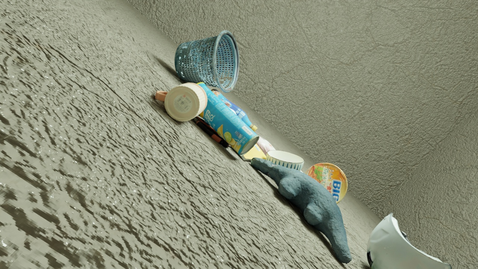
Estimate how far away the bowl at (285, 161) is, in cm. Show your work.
Edge pixels: (267, 153), (303, 164)
Actual size across the view ≈ 11.8 cm
Size in the image = √((303 − 267)² + (164 − 153)²) = 38 px
Focal length ≈ 340 px
Distance = focal length × actual size ÷ size in the image = 340 × 11.8 ÷ 38 = 105.6 cm
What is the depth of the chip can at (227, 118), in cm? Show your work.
Edge pixels: (197, 83), (256, 143)
Actual size across the view ≈ 21.5 cm
Size in the image = √((256 − 197)² + (143 − 83)²) = 84 px
Distance = focal length × actual size ÷ size in the image = 340 × 21.5 ÷ 84 = 87.0 cm
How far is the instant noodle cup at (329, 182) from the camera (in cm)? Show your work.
Edge pixels: (312, 165), (344, 196)
Actual size across the view ≈ 15.6 cm
Size in the image = √((344 − 312)² + (196 − 165)²) = 45 px
Distance = focal length × actual size ÷ size in the image = 340 × 15.6 ÷ 45 = 117.9 cm
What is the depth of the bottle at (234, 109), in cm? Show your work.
Edge pixels: (213, 88), (257, 129)
Actual size across the view ≈ 21.8 cm
Size in the image = √((257 − 213)² + (129 − 88)²) = 60 px
Distance = focal length × actual size ÷ size in the image = 340 × 21.8 ÷ 60 = 123.5 cm
